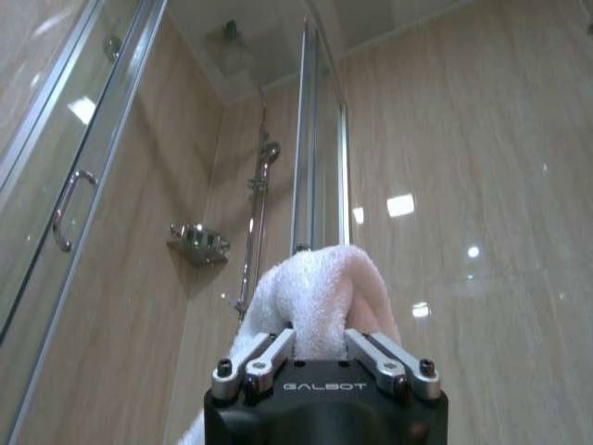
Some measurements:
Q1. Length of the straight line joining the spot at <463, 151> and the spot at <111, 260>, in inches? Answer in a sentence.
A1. The spot at <463, 151> and the spot at <111, 260> are 61.5 inches apart.

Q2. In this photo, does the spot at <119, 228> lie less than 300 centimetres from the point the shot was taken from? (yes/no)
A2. Yes.

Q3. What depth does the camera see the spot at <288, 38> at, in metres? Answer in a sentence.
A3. The spot at <288, 38> is at a depth of 1.837 metres.

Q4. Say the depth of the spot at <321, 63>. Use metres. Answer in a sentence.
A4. From where the picture was taken, the spot at <321, 63> is about 1.494 metres away.

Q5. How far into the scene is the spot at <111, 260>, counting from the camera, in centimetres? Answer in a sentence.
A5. The spot at <111, 260> is at a depth of 125.7 centimetres.

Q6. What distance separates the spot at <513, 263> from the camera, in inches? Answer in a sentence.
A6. The camera sees the spot at <513, 263> at a depth of 43.6 inches.

